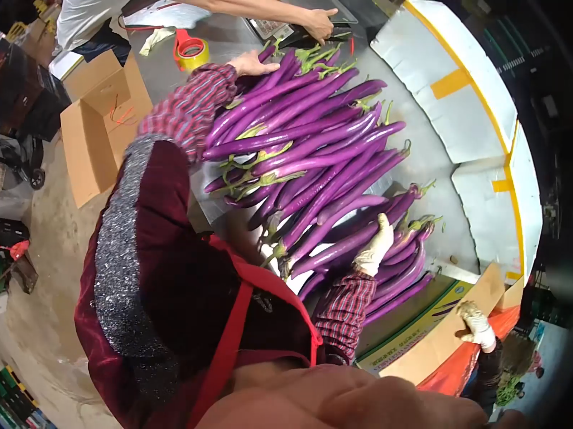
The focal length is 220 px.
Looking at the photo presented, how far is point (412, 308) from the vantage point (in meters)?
0.713

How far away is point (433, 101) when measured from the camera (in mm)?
622

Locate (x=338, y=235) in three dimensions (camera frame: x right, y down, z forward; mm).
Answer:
(143, 56, 588)

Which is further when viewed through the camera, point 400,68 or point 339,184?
point 400,68

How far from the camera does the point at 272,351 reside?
18.8 cm

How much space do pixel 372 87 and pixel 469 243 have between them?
82.5cm

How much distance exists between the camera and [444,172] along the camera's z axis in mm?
707

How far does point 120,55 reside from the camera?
2.037 ft

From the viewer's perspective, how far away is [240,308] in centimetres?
21.2

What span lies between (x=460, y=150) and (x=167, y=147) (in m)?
1.028

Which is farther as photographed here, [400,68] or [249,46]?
[400,68]

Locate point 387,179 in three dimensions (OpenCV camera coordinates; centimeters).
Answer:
(32.4, -11.3, 64.3)

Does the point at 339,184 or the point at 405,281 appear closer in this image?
the point at 339,184

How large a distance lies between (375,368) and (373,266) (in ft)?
1.337

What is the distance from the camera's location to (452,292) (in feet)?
2.276

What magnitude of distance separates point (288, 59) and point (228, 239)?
1.724ft

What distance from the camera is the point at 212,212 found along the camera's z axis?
0.543 metres

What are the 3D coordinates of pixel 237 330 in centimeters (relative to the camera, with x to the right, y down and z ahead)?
(-4.4, 10.9, 18.2)

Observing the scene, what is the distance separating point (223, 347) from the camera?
15.5 centimetres

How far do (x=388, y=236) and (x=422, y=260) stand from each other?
0.303m

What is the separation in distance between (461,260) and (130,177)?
1157mm
